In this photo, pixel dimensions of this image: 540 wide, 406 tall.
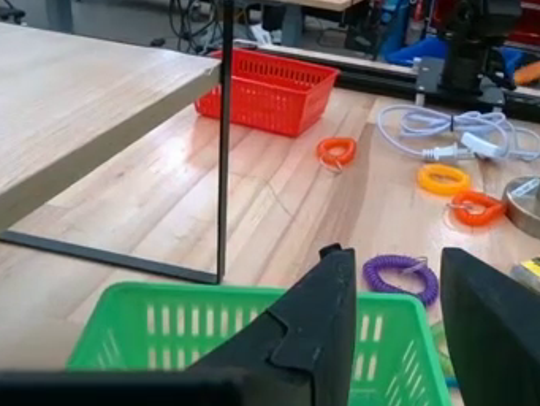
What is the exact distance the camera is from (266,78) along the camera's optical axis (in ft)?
2.167

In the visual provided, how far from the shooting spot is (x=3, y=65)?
0.255 metres

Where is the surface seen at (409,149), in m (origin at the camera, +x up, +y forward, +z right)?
(0.059, 0.551, 0.154)

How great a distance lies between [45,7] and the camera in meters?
3.083

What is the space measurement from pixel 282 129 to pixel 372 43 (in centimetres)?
210.8

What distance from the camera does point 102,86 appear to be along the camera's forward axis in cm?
24.2

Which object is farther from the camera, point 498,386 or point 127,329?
point 127,329

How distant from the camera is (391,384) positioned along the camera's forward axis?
26.4 cm

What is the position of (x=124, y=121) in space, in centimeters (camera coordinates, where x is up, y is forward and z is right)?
(3.2, 21.2, -5.6)

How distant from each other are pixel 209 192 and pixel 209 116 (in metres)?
0.175

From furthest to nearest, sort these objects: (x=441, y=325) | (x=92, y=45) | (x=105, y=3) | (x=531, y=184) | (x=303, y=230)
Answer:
(x=105, y=3), (x=531, y=184), (x=303, y=230), (x=441, y=325), (x=92, y=45)

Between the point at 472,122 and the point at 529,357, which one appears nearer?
the point at 529,357

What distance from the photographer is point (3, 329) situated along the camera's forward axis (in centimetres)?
32.1

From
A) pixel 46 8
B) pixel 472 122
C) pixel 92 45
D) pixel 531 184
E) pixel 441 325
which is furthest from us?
pixel 46 8

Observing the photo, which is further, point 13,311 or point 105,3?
point 105,3

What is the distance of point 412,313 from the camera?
0.826ft

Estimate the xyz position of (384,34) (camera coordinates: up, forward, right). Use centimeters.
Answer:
(90.8, 267.1, 61.1)

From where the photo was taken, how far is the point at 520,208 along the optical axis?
428 millimetres

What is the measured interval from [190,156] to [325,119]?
0.611 feet

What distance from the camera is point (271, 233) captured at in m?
0.410

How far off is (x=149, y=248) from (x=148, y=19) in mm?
3564

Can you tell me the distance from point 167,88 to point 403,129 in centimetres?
41.1

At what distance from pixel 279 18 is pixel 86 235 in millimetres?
2428
